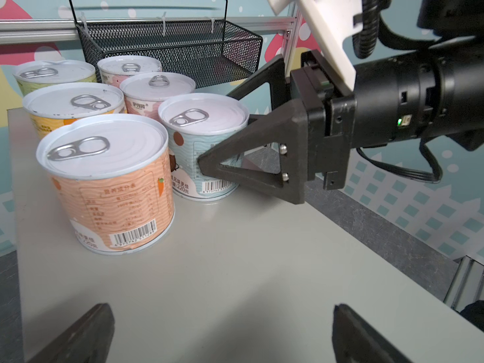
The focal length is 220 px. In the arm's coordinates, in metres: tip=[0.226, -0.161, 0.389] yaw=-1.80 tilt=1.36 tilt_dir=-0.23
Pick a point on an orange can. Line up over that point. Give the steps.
Orange can: at (104, 157)
Spot straight below the gripper: (215, 349)
Error right in the image ≈ -0.068 m
Error up in the image ≈ 0.071 m
Image right, in the arm's axes = (cos(yaw), sin(yaw)) = (cos(-1.80), sin(-1.80)) = (-0.227, -0.974)
Image up, in the arm's axes = (-sin(yaw), cos(yaw)) = (0.974, -0.227)
Move = error right · image right + error up · image up = -0.068 · (-0.227, -0.974) + 0.071 · (0.974, -0.227) = (0.085, 0.050) m
Target = tip + move = (0.226, -0.161) + (0.085, 0.050) = (0.311, -0.111) m
Distance to move = √(0.085² + 0.050²) = 0.099 m
Already lined up (within 0.02 m)? 0.099 ≥ 0.02, so no
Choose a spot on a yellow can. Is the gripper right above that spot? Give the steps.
Yellow can: at (56, 105)
Spot straight below the gripper: (215, 349)
Error right in the image ≈ -0.132 m
Error up in the image ≈ 0.138 m
Image right, in the arm's axes = (cos(yaw), sin(yaw)) = (cos(-1.80), sin(-1.80)) = (-0.227, -0.974)
Image up, in the arm's axes = (-sin(yaw), cos(yaw)) = (0.974, -0.227)
Move = error right · image right + error up · image up = -0.132 · (-0.227, -0.974) + 0.138 · (0.974, -0.227) = (0.164, 0.097) m
Target = tip + move = (0.226, -0.161) + (0.164, 0.097) = (0.390, -0.064) m
Distance to move = √(0.164² + 0.097²) = 0.191 m
Lined up (within 0.02 m)? 0.191 ≥ 0.02, so no
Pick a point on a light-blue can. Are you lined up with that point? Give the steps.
Light-blue can: at (201, 119)
Spot straight below the gripper: (215, 349)
Error right in the image ≈ -0.015 m
Error up in the image ≈ 0.129 m
Image right, in the arm's axes = (cos(yaw), sin(yaw)) = (cos(-1.80), sin(-1.80)) = (-0.227, -0.974)
Image up, in the arm's axes = (-sin(yaw), cos(yaw)) = (0.974, -0.227)
Move = error right · image right + error up · image up = -0.015 · (-0.227, -0.974) + 0.129 · (0.974, -0.227) = (0.129, -0.015) m
Target = tip + move = (0.226, -0.161) + (0.129, -0.015) = (0.355, -0.176) m
Distance to move = √(0.129² + (-0.015)²) = 0.130 m
Lined up (within 0.02 m)? 0.130 ≥ 0.02, so no
